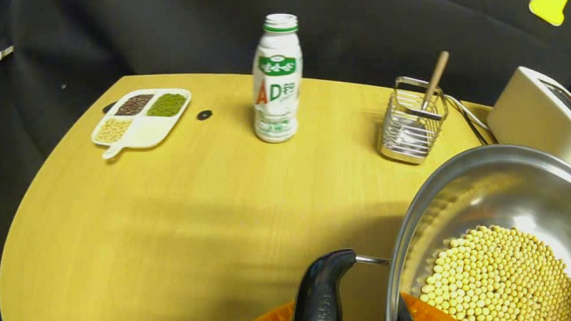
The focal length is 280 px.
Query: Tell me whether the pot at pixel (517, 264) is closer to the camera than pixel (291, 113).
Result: Yep.
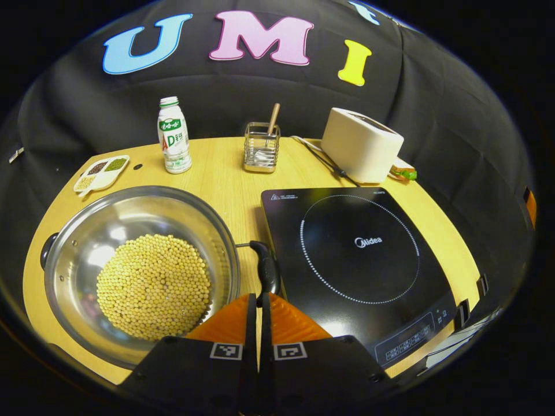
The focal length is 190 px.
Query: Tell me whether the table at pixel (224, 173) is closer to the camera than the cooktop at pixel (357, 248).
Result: Nope.
